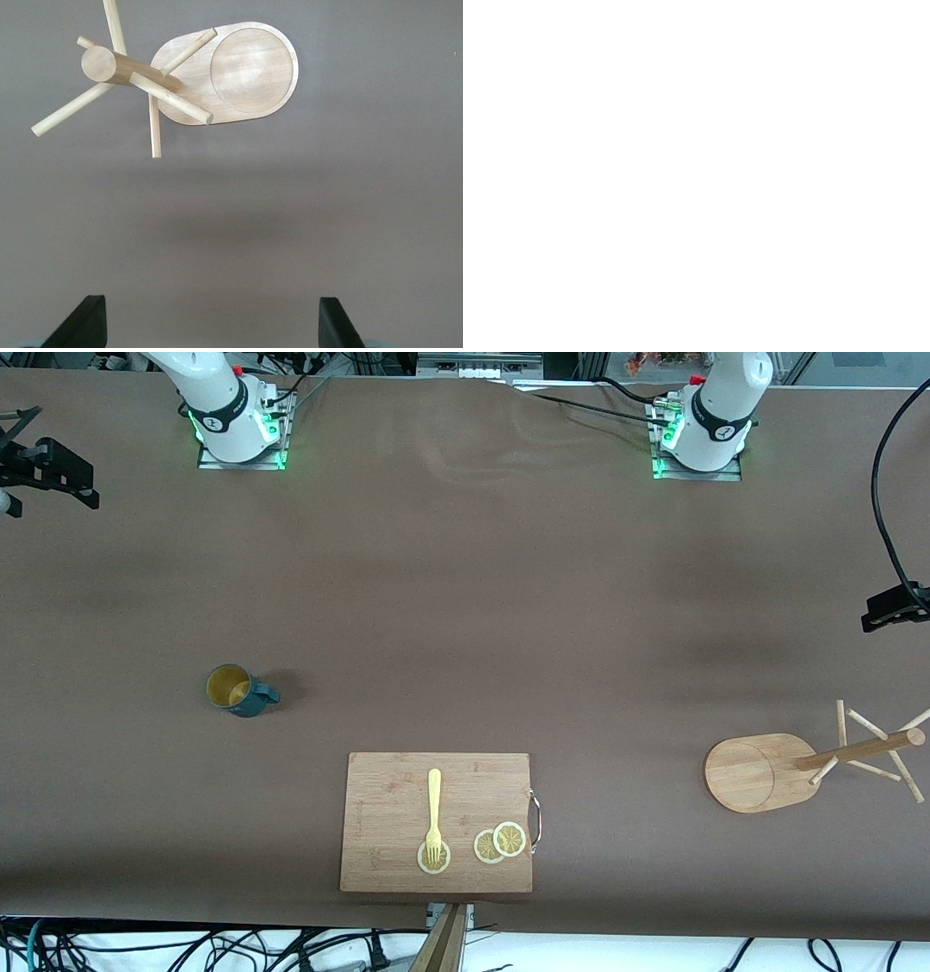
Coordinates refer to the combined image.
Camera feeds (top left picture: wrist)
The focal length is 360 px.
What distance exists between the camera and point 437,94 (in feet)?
1.710

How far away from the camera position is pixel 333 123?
533 millimetres

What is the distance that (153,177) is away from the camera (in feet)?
1.817

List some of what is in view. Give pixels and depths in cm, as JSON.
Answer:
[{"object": "rack", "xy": [254, 70], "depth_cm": 51.6}]

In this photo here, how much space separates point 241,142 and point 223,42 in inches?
5.71

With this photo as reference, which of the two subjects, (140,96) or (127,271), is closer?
(140,96)

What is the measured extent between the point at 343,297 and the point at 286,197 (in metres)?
0.196

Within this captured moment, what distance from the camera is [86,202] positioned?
0.563m

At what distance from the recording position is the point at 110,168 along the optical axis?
55.2 centimetres

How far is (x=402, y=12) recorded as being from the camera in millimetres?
499

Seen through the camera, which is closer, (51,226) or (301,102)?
(301,102)

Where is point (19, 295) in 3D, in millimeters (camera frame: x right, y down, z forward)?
(-348, 199, 597)

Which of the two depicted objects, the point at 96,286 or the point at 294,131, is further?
the point at 96,286

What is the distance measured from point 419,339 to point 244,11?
23.51 inches

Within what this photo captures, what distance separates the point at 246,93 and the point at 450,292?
1.524ft

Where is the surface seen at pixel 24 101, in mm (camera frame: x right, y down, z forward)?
(-305, -107, 533)

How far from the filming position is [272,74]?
51.5 centimetres

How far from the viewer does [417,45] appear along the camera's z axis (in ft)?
1.666
